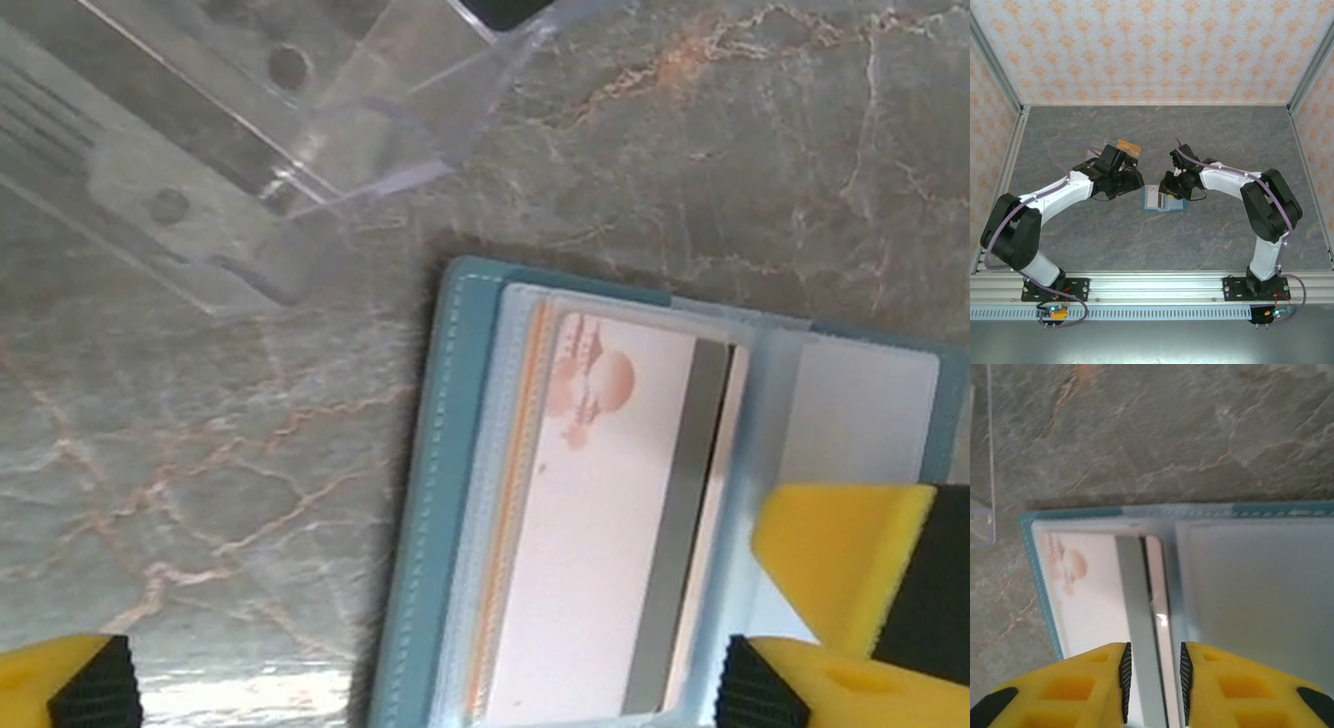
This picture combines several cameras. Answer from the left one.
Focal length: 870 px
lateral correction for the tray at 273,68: left
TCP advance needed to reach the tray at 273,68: 9cm
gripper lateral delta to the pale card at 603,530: right by 4cm
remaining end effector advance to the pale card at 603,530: 8cm
